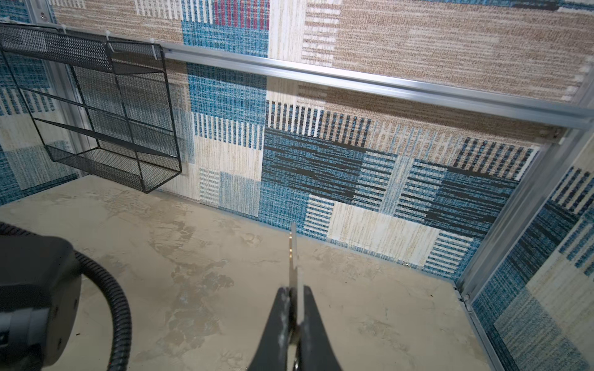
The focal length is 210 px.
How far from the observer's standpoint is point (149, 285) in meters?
0.394

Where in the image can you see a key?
(293, 257)

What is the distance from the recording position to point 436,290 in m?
0.474

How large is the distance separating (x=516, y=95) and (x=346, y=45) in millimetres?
314

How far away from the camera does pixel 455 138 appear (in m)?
0.423

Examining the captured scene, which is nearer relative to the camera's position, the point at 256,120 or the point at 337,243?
the point at 256,120

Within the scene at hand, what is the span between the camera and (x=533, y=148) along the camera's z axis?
393 millimetres

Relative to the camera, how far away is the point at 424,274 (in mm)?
533

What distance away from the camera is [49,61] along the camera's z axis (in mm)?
588

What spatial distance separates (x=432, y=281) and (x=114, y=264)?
2.292ft

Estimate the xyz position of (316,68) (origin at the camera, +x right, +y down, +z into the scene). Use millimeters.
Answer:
(44, -207, 403)

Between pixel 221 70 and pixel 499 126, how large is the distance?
1.940ft

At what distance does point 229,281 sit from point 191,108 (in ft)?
1.385

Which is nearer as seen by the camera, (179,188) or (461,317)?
(461,317)

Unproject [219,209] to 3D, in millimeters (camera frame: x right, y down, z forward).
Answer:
(-228, 77, 639)

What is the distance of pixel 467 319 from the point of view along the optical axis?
1.413 ft

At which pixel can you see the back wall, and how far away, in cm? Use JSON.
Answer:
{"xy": [320, 167], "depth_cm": 52.6}

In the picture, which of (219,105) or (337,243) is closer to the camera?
(219,105)

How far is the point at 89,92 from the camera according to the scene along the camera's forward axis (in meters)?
0.610
